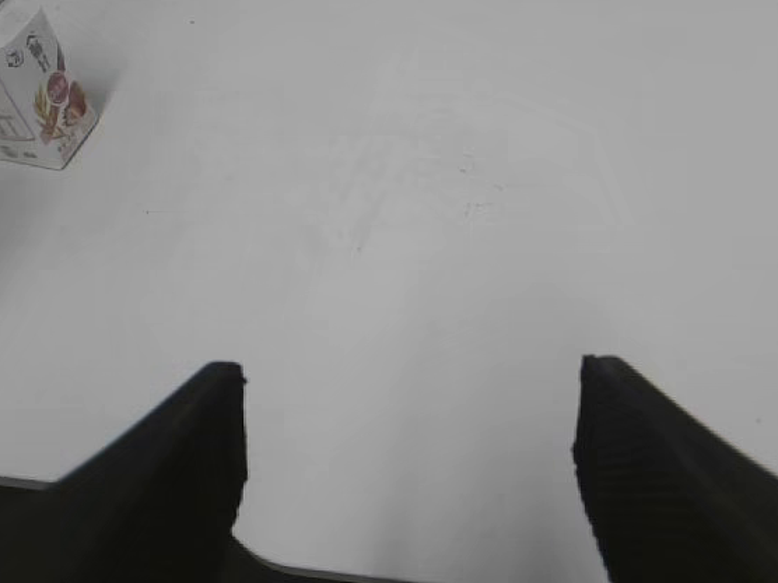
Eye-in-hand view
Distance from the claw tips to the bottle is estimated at 38.4 centimeters.
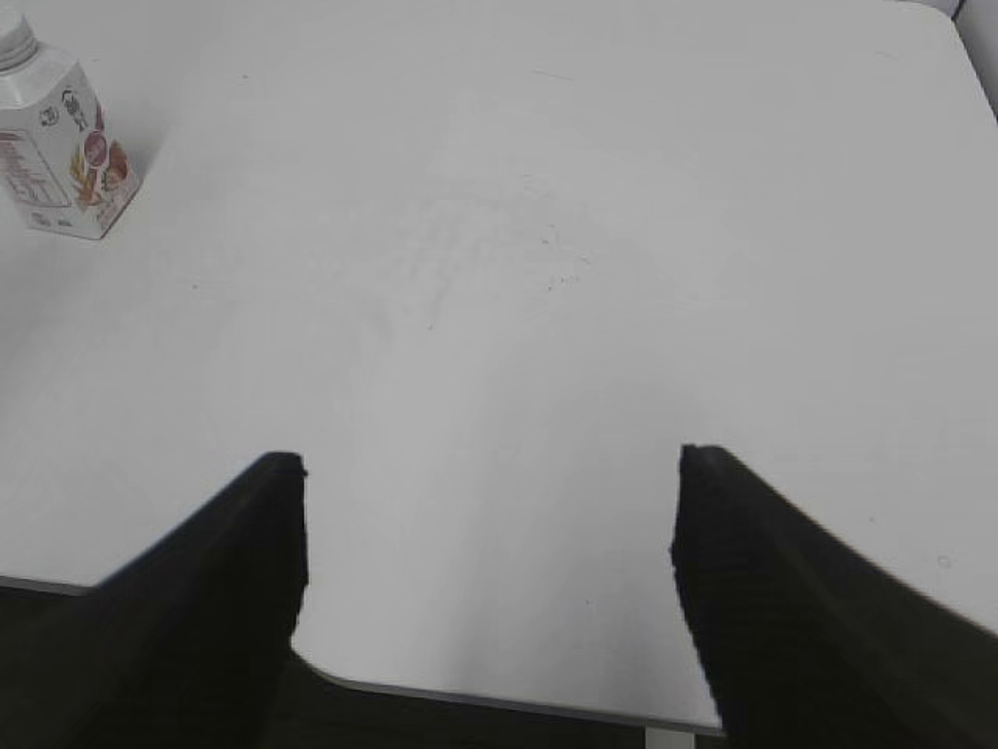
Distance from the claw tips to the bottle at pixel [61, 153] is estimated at 38.6 centimeters.
